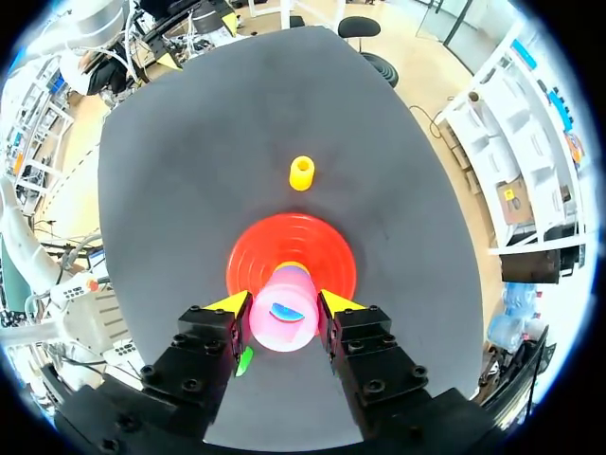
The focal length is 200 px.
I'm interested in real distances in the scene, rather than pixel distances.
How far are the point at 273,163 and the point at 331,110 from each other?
0.142m

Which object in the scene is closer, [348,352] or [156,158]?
[348,352]

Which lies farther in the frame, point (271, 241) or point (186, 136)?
point (186, 136)

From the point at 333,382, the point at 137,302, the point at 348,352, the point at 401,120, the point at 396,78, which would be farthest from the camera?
the point at 396,78

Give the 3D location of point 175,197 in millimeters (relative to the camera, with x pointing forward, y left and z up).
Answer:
(282, 186, 38)

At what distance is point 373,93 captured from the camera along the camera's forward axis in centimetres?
30.8

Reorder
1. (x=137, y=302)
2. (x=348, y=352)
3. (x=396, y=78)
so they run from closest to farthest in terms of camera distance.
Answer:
1. (x=348, y=352)
2. (x=137, y=302)
3. (x=396, y=78)

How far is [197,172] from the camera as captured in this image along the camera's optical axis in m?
0.288

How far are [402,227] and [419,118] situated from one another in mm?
1369

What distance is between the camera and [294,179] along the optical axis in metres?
0.252

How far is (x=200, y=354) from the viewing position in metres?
0.063

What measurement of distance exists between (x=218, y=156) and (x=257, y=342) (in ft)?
0.944

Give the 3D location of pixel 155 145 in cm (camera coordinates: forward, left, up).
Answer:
(29.8, 25.8, 14.5)

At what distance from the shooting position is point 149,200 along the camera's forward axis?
0.283 m

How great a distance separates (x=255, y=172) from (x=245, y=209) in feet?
0.181

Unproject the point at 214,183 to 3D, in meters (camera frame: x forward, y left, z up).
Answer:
(0.284, 0.116, 0.057)

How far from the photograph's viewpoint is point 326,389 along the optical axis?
23.3 cm

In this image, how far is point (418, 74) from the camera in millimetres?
1171

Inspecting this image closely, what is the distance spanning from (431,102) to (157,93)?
70.68 inches

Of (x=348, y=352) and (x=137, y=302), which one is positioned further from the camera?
(x=137, y=302)

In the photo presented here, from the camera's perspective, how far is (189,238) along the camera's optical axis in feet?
0.896

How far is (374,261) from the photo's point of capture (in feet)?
0.867

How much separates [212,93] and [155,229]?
276mm
